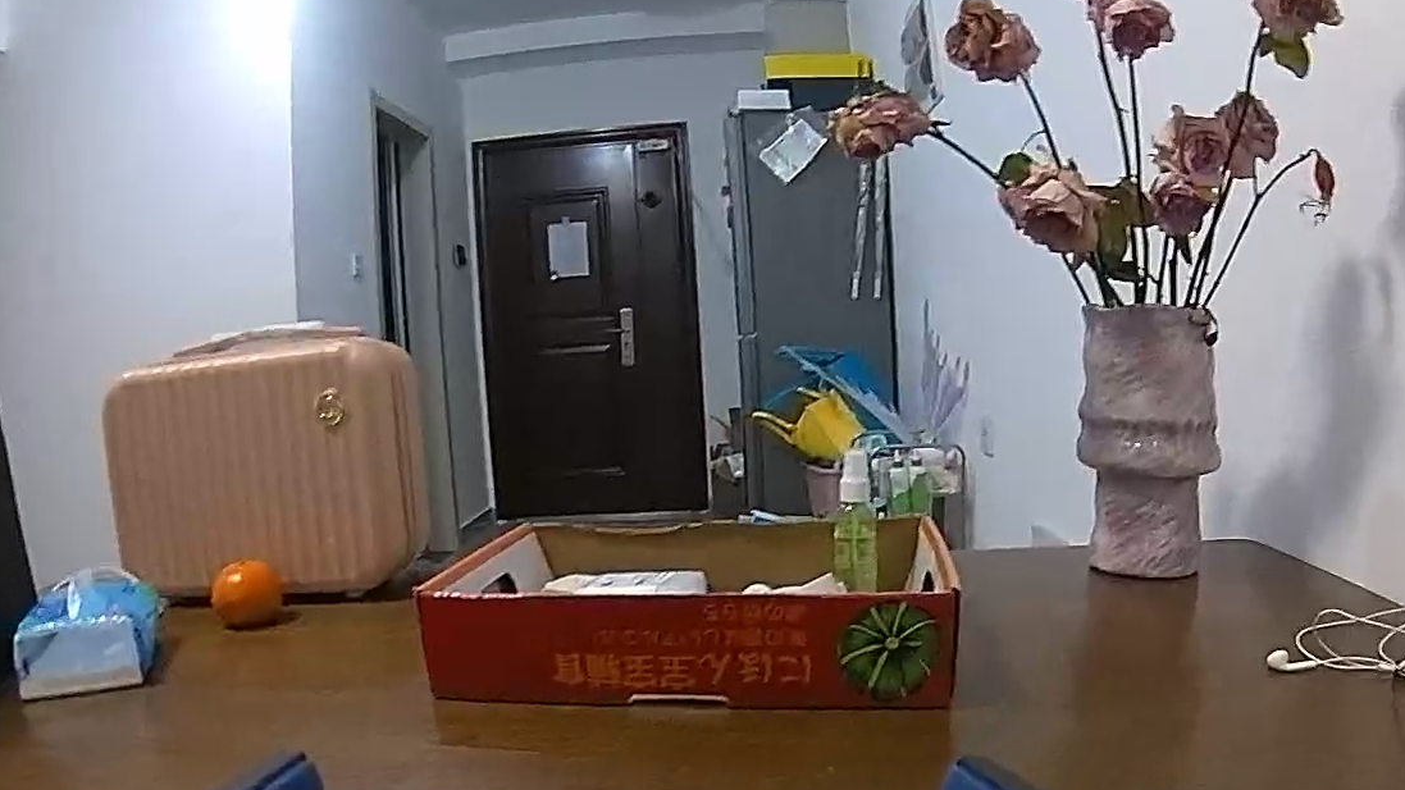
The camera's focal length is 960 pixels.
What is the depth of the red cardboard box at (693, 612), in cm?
58.1
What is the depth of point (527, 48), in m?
4.56
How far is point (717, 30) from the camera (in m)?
4.48
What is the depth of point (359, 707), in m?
0.59
